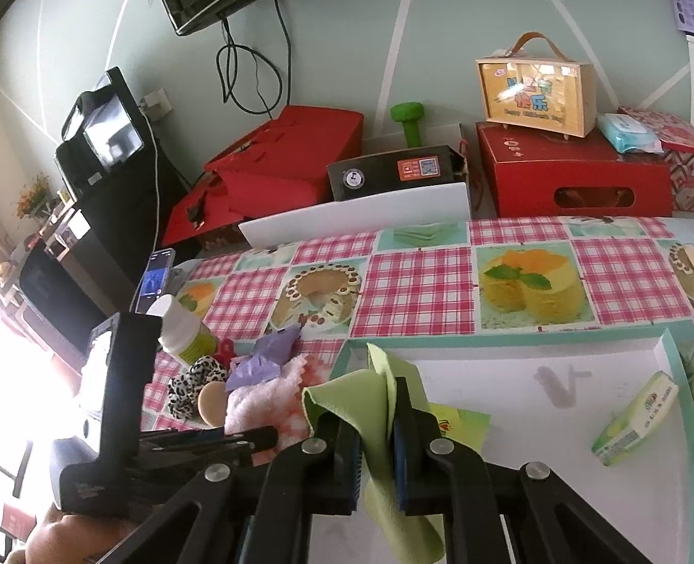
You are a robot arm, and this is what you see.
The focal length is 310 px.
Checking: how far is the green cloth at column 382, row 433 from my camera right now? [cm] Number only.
8.8
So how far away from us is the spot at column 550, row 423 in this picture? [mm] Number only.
175
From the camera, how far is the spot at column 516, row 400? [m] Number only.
0.200
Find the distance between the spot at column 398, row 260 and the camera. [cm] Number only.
36.7
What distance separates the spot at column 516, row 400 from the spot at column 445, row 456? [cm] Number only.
17.5
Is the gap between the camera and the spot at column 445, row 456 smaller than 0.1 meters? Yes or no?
yes
